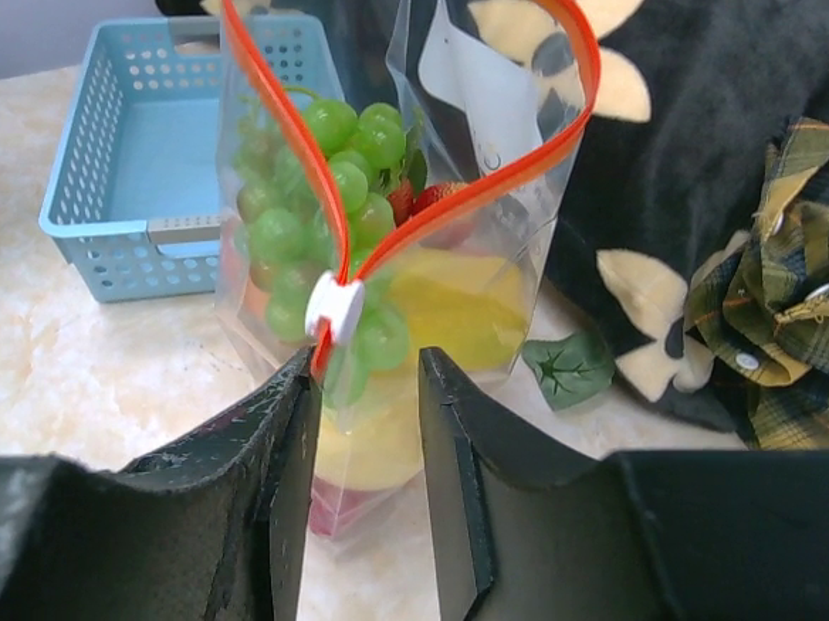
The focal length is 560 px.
[request] I want to know the distance between the gripper fingertips and the blue basket located at (131, 209).
[reply] 38.7 centimetres
[request] how far from the plaid cloth located at (792, 312) are the gripper tips right now
[reply] 21.8 centimetres
[request] Moving forward 20 centimetres along where it's aimed, does the hand stay short of the leaf located at (572, 366)? Write 1 for yes and 0 for no.
[reply] 0
